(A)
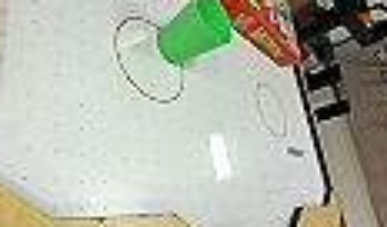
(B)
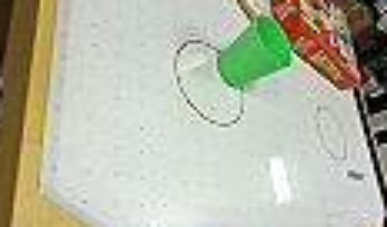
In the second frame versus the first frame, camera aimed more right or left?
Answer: left
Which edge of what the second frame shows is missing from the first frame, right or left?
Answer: left
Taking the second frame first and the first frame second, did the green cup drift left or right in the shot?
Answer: left
